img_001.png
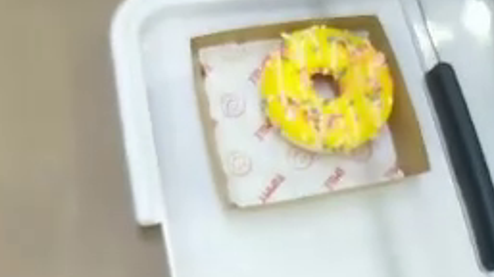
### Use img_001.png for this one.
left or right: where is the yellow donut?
Right

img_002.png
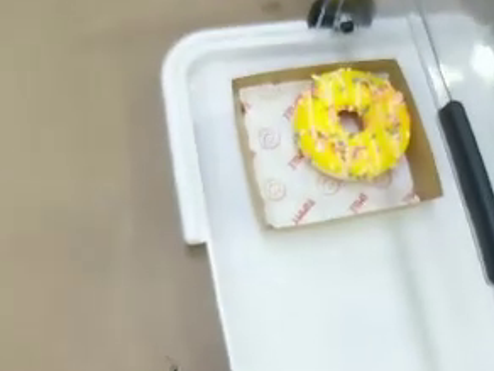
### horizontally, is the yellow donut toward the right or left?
Right

